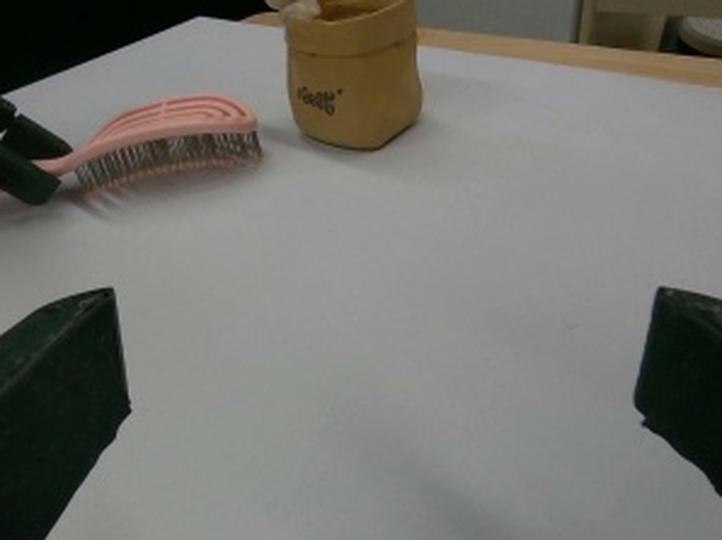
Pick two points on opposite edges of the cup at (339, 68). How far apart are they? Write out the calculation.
Real span ≈ 7.5 cm
Opposite edges: (288, 73), (416, 62)
Span in pixels = √((416 − 288)² + (73 − 62)²) = 128 px
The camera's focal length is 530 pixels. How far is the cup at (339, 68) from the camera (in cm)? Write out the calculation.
Depth = focal length × real span / span in pixels = 530 × 7.5 / 128 = 31.1 cm
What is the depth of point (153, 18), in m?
1.429
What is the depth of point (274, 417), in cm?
18.4
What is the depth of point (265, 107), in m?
0.400
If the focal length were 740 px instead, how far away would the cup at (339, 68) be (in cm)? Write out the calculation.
Depth = focal length × real span / span in pixels = 740 × 7.5 / 128 = 43.4 cm
